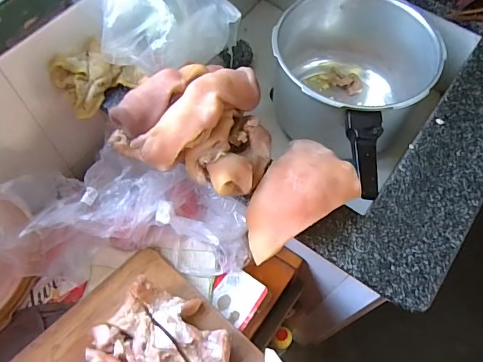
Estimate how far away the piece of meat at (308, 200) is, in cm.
50.0
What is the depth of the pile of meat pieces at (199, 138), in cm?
49.5
